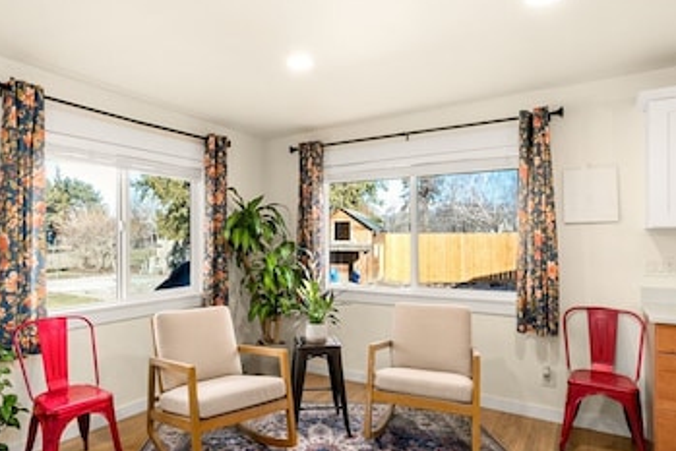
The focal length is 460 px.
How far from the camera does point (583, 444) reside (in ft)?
10.3

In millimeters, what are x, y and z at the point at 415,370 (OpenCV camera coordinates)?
(490, 977, 3117)

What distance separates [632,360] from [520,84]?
6.70 feet

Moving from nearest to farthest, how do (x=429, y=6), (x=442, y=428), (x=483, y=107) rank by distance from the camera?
1. (x=429, y=6)
2. (x=442, y=428)
3. (x=483, y=107)

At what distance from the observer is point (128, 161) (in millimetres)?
3462

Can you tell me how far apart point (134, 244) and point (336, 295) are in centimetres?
189

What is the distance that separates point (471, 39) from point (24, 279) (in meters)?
2.92

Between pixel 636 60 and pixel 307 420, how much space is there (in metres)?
3.19

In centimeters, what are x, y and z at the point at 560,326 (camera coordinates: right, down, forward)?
(157, 74, 352)

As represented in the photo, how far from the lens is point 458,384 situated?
110 inches

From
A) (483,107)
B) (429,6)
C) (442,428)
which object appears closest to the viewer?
(429,6)

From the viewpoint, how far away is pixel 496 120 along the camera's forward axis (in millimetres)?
3775

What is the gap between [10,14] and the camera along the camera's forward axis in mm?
2149

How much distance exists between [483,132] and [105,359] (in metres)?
3.36

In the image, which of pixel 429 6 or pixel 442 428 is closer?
pixel 429 6

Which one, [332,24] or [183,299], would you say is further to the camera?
[183,299]

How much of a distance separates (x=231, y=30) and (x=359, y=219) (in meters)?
2.42

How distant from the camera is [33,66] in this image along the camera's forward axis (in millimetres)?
2779

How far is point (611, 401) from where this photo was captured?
11.0 ft

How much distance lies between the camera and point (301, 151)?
4.45 m

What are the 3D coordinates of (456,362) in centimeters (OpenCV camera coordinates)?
(76, 93, 318)

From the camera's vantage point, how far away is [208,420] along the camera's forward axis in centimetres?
238

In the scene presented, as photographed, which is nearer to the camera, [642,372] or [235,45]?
[235,45]
